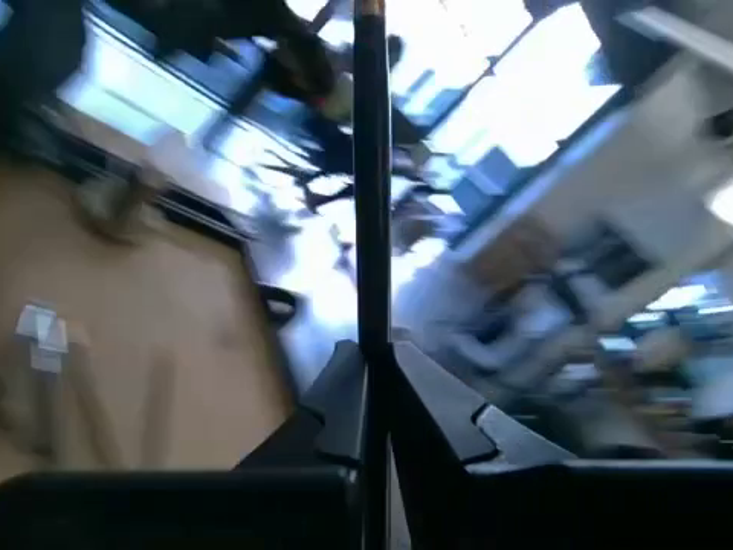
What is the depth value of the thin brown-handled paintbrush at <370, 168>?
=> Around 3.8 inches.
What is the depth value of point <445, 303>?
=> Around 160.8 inches.
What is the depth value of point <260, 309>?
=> Around 28.3 inches.
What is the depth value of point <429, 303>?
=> Around 164.2 inches.
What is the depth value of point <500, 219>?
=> Around 159.4 inches.
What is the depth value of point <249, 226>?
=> Around 33.0 inches.
